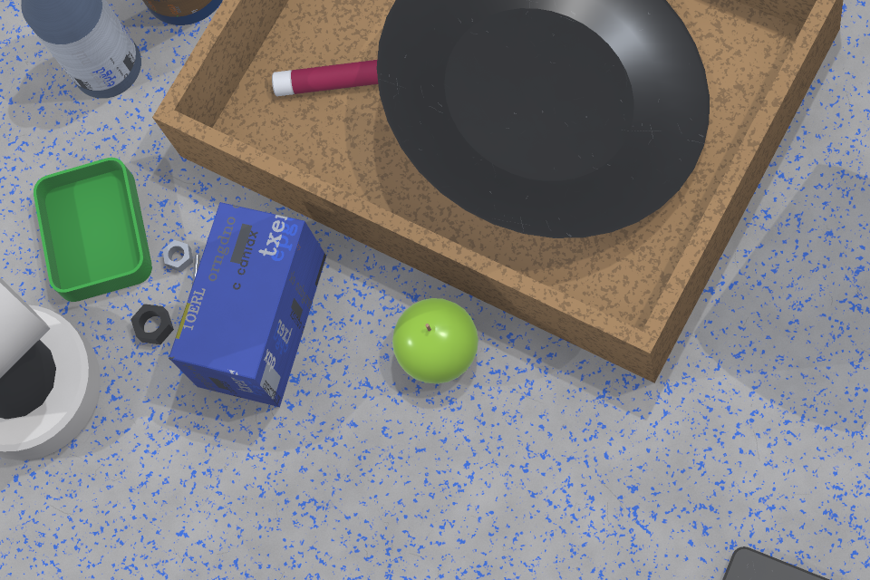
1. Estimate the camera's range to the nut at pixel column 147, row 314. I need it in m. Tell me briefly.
The nut at pixel column 147, row 314 sits about 1.40 m away.
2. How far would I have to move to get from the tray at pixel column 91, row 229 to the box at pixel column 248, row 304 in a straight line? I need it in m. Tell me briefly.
~0.18 m
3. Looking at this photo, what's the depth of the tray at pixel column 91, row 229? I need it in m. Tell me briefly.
Somewhere near 1.44 m.
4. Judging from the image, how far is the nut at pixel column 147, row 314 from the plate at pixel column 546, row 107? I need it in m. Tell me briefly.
Roughly 0.33 m.
